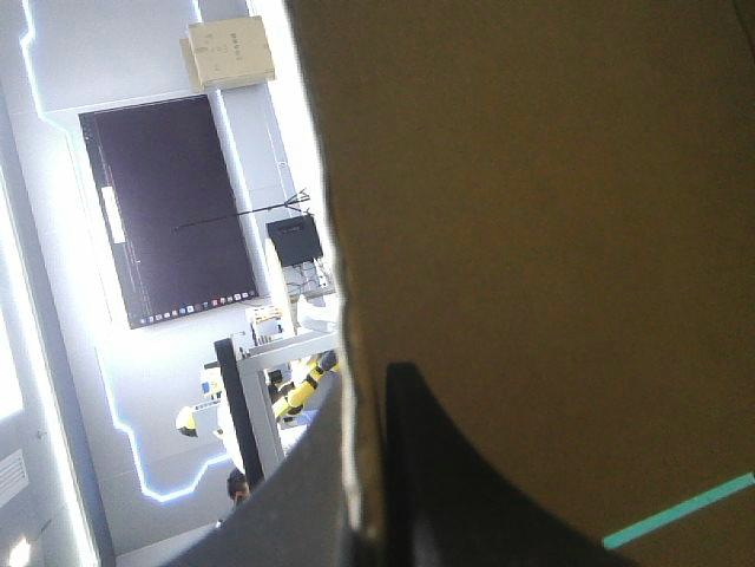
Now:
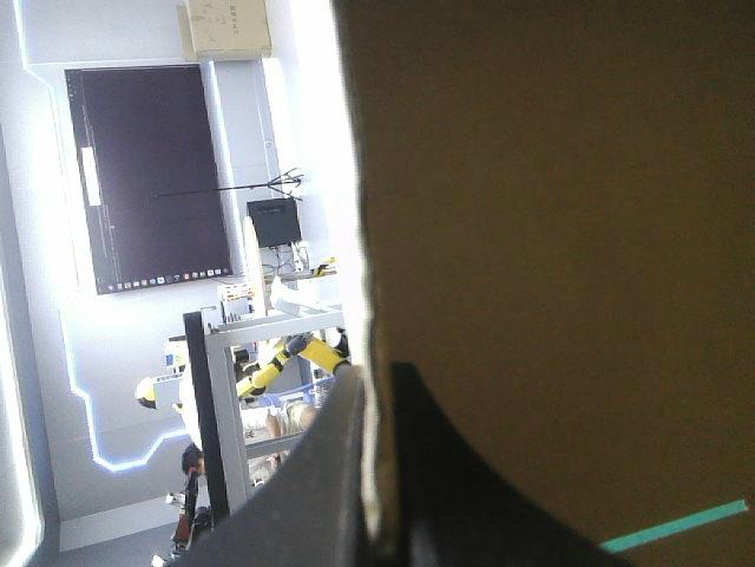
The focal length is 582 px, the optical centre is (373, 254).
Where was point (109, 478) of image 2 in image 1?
[158, 510]
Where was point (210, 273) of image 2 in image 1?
[237, 297]
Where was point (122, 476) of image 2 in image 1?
[170, 506]
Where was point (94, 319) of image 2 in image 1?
[130, 353]
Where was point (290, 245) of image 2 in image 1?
[313, 261]
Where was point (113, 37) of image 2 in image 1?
[122, 77]
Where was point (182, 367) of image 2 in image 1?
[219, 394]
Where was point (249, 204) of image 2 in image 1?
[268, 226]
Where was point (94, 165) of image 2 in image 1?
[116, 204]
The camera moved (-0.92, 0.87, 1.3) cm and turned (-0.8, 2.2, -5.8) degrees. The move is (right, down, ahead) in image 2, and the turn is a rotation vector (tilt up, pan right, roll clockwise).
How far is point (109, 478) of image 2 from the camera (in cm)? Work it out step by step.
In image 1: (158, 510)
Lens distortion: small
Without the rotation = (158, 510) rotated by (0.8, -2.2, 5.8) degrees = (109, 480)
Parallax in y = 480 − 478 = 2 px, too small to triangulate
Depth ≈ 553.0 cm
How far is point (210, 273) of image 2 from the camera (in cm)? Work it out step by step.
In image 1: (237, 297)
Lens distortion: small
Without the rotation = (237, 297) rotated by (0.8, -2.2, 5.8) degrees = (210, 274)
Parallax in y = 274 − 273 = 1 px, too small to triangulate
Depth ≈ 581.7 cm
